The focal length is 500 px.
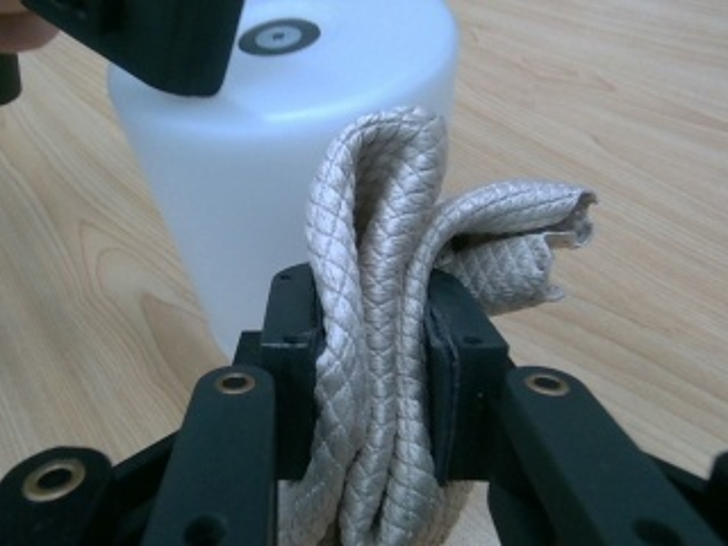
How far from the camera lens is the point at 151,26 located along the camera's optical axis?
0.079 metres

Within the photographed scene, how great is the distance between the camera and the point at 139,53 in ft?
0.251

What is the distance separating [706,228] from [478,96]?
0.141 meters

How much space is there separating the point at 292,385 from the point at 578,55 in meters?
0.339

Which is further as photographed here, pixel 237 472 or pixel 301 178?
pixel 301 178

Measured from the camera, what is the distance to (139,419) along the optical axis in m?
0.178

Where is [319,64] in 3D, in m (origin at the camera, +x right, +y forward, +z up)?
(-0.009, 0.103, 0.044)

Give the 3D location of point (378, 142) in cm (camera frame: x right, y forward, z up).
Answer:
(0.2, 8.2, 2.2)

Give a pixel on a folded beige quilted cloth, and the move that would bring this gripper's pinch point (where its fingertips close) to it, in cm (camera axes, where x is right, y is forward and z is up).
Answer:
(383, 228), offset (0.5, -2.7, 1.4)

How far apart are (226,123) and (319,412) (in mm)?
56

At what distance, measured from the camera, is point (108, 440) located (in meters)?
0.174

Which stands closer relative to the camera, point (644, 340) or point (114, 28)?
point (114, 28)

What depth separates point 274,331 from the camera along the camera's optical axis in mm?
75

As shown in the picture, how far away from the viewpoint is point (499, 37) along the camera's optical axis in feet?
1.163

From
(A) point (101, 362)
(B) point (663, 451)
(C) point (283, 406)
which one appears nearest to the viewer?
(C) point (283, 406)

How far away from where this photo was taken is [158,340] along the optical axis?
0.201 meters

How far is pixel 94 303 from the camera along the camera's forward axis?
0.215 metres

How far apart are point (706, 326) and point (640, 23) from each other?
0.253 meters
